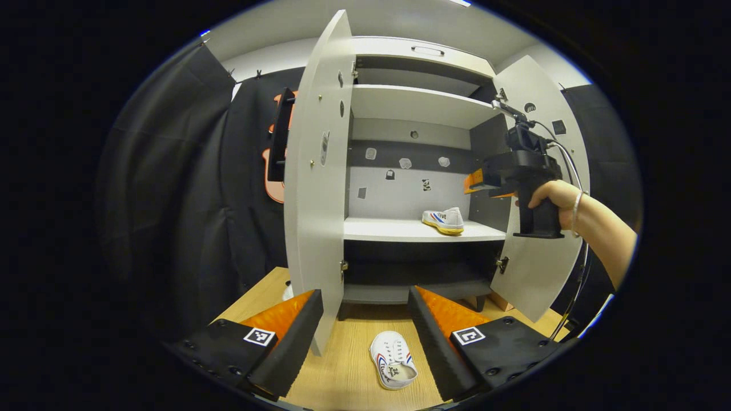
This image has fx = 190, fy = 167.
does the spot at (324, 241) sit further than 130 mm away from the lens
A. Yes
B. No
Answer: A
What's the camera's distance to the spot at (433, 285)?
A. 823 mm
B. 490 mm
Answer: B
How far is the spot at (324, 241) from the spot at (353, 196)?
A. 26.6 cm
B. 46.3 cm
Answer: B
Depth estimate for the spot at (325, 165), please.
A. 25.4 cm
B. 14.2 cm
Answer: A
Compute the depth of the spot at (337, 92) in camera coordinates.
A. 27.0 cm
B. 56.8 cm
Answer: A
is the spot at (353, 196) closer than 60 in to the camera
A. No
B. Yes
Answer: B
